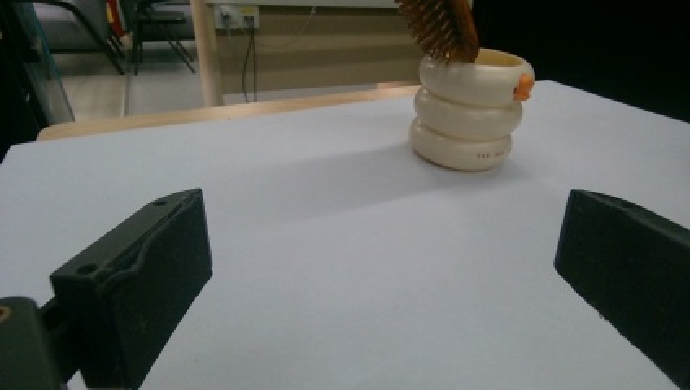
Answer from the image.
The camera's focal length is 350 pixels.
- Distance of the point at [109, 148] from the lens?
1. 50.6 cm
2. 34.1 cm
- 2
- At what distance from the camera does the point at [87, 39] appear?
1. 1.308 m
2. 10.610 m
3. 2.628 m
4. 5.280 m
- 3
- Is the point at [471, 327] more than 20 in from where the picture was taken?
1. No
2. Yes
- 1
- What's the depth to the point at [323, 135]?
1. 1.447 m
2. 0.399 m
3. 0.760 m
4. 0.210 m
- 2
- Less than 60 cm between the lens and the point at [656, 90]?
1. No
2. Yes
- 1
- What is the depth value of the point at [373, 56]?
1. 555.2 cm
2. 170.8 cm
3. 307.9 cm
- 2
